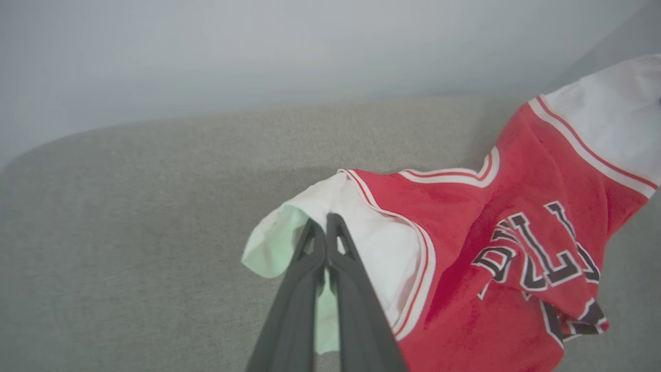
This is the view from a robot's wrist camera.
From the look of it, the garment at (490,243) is 208 mm from the camera.
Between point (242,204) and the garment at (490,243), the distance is 210 mm.
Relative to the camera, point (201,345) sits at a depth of 182 mm.
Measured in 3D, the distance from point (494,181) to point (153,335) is 318 mm.
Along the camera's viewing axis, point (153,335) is 180 mm out.
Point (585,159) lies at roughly 264 mm from the camera.
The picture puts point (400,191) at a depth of 208 mm.
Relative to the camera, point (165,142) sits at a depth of 231 mm.
